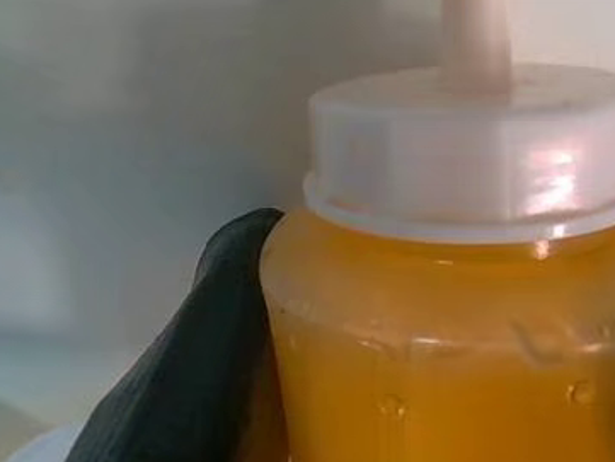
So how far away from us is the point at (394, 205) in this picture, in cm?
=> It's about 6.5 centimeters away.
So how far away from us is the orange sauce bottle near (481, 403) in this picture, in cm?
=> It's about 5.8 centimeters away.
So how far away from us is the point at (571, 212) in this picture, in cm?
=> It's about 6.4 centimeters away.
So how far away from us is the point at (372, 239) in this picture, in cm?
=> It's about 6.6 centimeters away.
